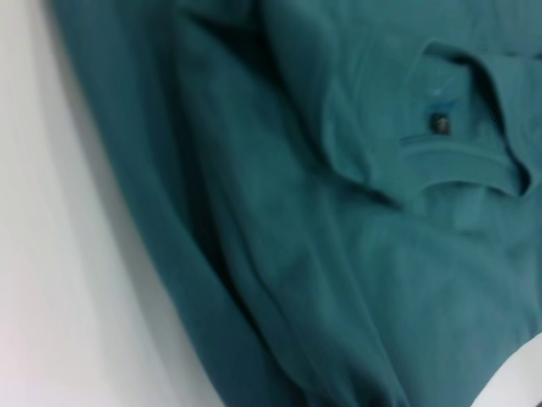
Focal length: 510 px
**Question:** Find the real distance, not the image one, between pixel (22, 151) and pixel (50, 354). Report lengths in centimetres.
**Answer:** Roughly 6.8 centimetres.

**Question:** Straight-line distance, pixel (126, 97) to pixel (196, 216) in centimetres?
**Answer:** Roughly 5.3 centimetres.

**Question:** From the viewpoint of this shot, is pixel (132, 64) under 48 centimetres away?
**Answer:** Yes.

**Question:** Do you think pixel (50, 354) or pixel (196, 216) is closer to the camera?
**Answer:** Pixel (50, 354).

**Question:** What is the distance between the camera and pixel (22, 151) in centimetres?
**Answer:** Roughly 17.5 centimetres.

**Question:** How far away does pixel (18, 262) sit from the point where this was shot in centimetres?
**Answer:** Roughly 17.0 centimetres.

